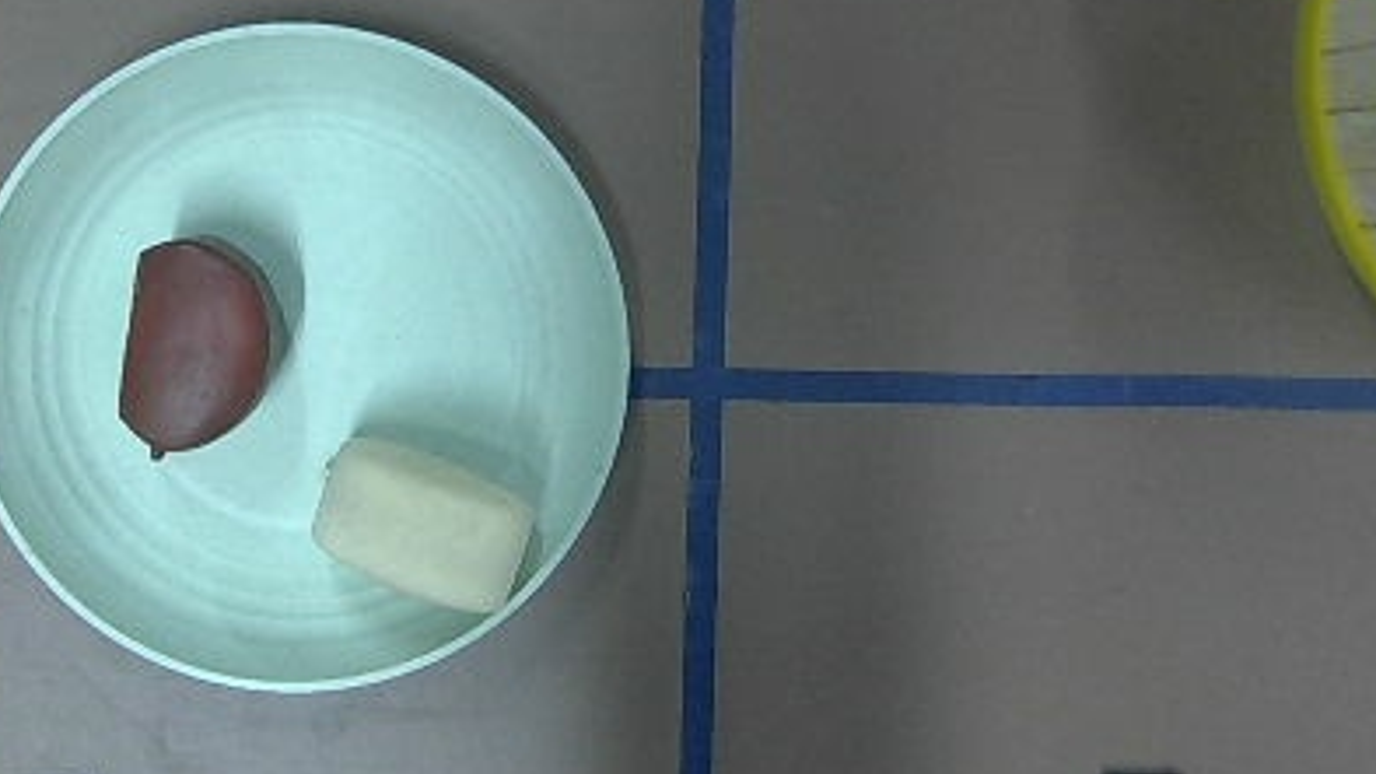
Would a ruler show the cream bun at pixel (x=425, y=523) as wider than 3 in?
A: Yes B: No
B
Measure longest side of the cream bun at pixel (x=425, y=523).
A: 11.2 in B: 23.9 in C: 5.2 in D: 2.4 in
D
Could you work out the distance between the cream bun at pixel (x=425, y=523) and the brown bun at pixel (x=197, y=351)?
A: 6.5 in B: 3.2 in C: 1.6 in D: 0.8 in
B
